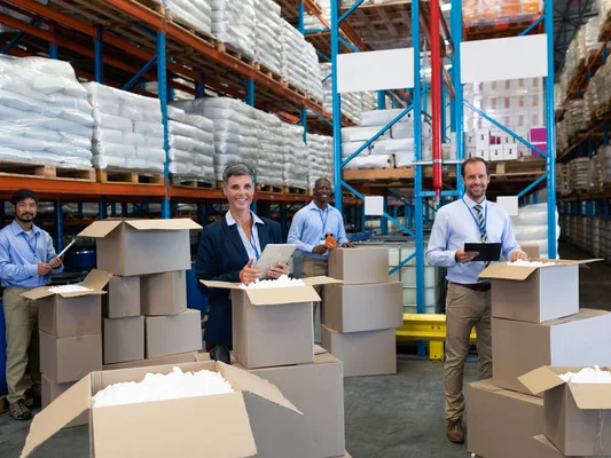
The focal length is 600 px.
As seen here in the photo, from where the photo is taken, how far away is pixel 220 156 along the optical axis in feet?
25.8

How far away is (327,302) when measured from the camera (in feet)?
20.4

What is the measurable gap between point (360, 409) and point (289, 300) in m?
2.63

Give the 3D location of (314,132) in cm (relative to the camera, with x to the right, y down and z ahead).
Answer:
(26, -278, 1714)

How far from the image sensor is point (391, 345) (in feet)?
19.8

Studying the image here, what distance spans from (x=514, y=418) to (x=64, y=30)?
21.8ft

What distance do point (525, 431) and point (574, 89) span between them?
1553 centimetres

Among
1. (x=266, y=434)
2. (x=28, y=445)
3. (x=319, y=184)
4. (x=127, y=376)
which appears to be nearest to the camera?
(x=28, y=445)

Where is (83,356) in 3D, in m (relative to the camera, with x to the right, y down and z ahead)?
(-1.73, 0.99, 4.63)

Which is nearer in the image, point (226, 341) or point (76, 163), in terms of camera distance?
point (226, 341)

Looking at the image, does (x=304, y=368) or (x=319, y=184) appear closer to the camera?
(x=304, y=368)

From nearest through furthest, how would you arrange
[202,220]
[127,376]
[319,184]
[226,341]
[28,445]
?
[28,445], [127,376], [226,341], [319,184], [202,220]

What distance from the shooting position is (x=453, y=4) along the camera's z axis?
785cm

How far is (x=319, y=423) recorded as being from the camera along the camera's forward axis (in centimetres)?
277

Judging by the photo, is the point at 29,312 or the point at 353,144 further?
the point at 353,144

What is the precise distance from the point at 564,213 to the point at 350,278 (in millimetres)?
22174

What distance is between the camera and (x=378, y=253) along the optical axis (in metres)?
6.06

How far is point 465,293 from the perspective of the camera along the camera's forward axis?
416cm

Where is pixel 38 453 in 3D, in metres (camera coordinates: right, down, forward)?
(-1.86, 1.56, 4.14)

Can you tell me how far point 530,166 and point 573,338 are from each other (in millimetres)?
3686

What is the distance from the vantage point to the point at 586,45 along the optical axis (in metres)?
13.9

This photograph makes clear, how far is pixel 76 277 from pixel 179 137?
6.39 ft

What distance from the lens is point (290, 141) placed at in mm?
10226
